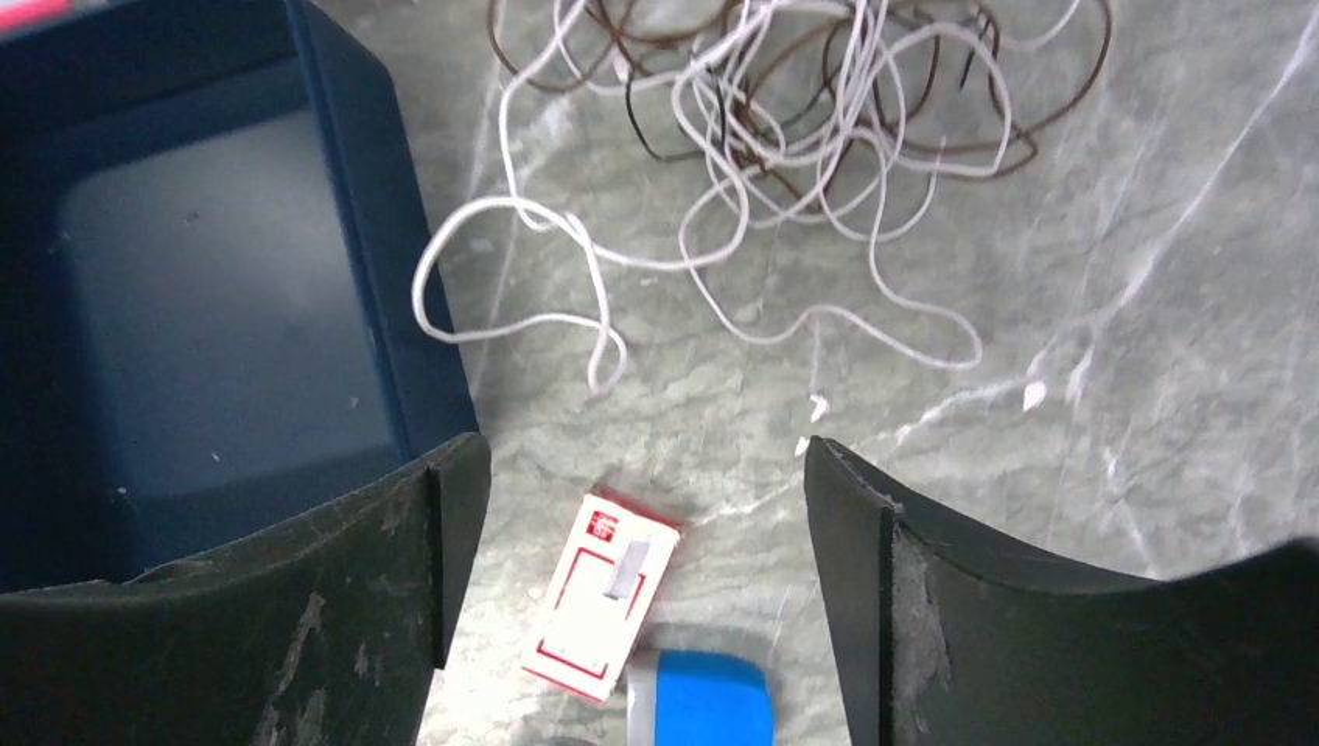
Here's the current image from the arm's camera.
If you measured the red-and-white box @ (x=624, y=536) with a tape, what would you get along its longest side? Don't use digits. Seventy-three millimetres
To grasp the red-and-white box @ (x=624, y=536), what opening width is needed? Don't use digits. Thirty-six millimetres
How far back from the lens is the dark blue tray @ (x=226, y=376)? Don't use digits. Two hundred seventy millimetres
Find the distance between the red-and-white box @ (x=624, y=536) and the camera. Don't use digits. Two hundred forty-three millimetres
